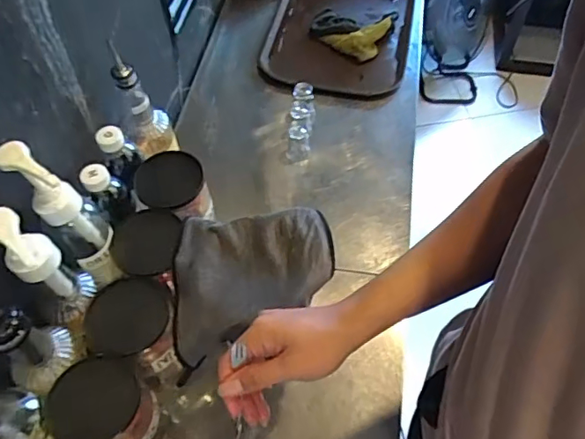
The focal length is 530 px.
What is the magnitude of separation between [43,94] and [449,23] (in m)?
1.49

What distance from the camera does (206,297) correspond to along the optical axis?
1.935 feet

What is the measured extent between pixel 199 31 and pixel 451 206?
4.193 feet

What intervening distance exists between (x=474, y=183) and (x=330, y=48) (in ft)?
3.70

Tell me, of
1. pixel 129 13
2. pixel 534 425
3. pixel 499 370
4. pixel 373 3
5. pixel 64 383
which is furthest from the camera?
pixel 373 3

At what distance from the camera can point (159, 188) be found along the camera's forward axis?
71.5cm

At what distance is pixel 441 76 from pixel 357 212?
1.30 meters

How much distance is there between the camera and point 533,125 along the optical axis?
1945 millimetres

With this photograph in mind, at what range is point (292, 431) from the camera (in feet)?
2.35

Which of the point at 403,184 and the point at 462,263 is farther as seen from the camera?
the point at 403,184

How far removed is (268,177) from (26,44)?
0.46 m

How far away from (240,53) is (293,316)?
76.7 cm

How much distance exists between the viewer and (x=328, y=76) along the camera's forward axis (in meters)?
1.03

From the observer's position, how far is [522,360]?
307 millimetres

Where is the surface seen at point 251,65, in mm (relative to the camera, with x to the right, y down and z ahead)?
(-89, -336, 1137)

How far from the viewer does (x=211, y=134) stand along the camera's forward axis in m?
0.98

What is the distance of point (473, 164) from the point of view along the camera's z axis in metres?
1.98

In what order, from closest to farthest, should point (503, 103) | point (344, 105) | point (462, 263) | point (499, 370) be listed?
1. point (499, 370)
2. point (462, 263)
3. point (344, 105)
4. point (503, 103)

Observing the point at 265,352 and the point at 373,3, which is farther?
the point at 373,3

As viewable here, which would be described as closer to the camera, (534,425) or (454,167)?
(534,425)

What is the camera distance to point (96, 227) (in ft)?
2.20

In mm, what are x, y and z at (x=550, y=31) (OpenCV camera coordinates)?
(1051, -767, 2033)

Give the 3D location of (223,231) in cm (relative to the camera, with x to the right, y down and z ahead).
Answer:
(-8.1, 1.3, 63.1)
